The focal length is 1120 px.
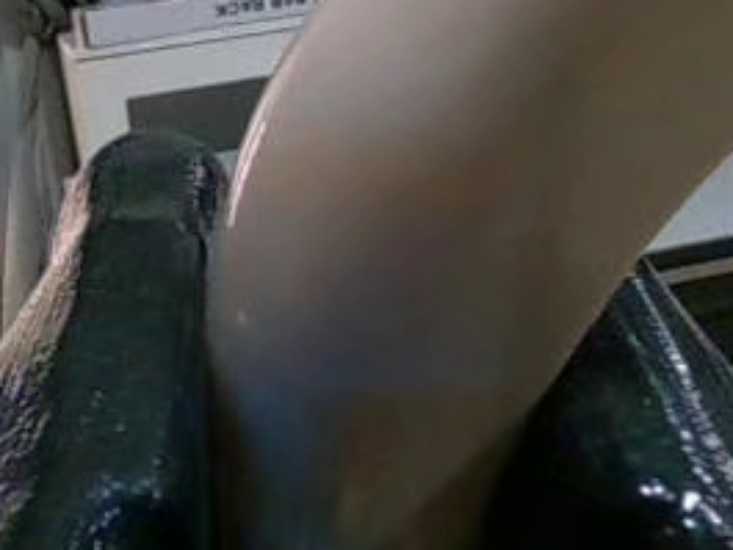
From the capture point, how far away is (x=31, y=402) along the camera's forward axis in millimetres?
58

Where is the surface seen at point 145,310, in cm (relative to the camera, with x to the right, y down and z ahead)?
(-1.3, 0.2, 6.4)

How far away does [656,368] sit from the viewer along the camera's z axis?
2.56 inches

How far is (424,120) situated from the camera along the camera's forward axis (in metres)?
0.058

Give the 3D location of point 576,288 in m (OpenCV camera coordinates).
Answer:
(0.011, 0.001, 0.062)

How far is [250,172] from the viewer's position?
0.063 meters

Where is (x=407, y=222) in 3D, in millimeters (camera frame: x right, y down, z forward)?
(2, -3, 60)

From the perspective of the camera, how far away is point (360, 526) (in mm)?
69

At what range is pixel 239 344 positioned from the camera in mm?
66

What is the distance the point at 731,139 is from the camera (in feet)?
0.205

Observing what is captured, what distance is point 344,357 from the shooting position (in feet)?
0.209

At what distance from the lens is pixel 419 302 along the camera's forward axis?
0.202 feet
